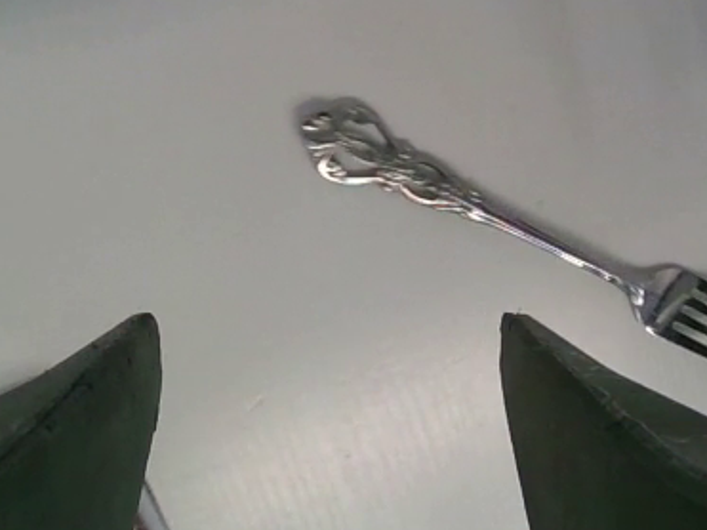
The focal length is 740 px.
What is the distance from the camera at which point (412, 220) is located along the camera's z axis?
24.9 centimetres

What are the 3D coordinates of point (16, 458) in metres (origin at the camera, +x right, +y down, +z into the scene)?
(-0.038, 0.022, 0.082)

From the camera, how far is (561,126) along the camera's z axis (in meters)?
0.251

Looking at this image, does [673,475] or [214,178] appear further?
[214,178]

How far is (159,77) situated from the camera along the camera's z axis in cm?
22.0

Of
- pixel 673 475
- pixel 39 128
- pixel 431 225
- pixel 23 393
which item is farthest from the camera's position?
pixel 431 225

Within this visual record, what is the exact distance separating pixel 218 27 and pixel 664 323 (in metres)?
0.193

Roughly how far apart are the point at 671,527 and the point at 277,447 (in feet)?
0.659

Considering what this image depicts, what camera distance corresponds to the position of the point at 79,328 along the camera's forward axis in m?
0.237

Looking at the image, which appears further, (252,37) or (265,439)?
(265,439)

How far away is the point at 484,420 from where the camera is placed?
0.278 meters

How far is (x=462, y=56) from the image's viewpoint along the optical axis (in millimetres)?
237

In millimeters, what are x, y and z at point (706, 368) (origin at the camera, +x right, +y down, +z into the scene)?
(138, 40, 292)

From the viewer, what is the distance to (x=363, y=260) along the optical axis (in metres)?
0.250

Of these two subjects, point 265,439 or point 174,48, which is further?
point 265,439

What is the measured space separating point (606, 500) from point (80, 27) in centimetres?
18.9

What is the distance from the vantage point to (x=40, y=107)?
8.48 inches

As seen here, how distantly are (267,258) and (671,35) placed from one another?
15.5 cm

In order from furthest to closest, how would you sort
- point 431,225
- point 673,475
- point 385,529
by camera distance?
point 385,529
point 431,225
point 673,475

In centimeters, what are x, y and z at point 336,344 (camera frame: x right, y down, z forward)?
(-0.6, 2.7, 25.7)

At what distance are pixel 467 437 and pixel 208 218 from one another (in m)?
0.126

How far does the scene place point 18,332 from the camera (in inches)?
9.18

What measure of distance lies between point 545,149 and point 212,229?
11.5 cm
